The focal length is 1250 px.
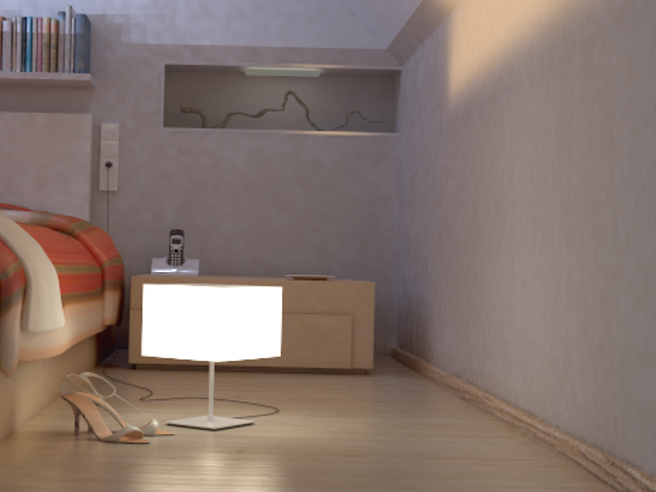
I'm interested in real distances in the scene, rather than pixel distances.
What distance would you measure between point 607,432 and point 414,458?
1.27ft

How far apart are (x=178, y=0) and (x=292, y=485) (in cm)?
350

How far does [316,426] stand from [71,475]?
903 millimetres

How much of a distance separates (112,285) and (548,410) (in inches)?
73.0

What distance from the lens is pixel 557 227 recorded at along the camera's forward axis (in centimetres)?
280

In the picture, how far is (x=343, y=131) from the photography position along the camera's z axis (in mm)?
5365

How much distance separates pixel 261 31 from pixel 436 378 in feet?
6.25

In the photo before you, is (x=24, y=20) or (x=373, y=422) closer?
(x=373, y=422)

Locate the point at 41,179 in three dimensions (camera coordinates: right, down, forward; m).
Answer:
(-1.20, -0.28, 5.16)

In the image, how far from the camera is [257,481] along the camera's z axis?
2.22 m

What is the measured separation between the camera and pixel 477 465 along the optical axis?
248 cm

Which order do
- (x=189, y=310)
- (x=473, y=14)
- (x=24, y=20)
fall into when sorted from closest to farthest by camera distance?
(x=189, y=310) < (x=473, y=14) < (x=24, y=20)

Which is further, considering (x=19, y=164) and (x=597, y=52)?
(x=19, y=164)

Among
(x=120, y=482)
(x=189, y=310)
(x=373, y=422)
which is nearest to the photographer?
(x=120, y=482)

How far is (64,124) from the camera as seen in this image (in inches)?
204

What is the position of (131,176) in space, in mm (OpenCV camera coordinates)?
(-837, -295, 5293)

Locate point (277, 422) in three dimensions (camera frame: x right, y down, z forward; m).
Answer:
(-0.12, 0.43, 3.05)

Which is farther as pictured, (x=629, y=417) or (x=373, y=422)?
(x=373, y=422)

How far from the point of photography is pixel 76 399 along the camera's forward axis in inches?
107

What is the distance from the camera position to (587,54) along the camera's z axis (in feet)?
8.54

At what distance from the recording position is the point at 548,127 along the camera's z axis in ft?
9.53

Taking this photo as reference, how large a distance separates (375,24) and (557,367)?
8.94 ft

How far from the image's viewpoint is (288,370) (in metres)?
4.43
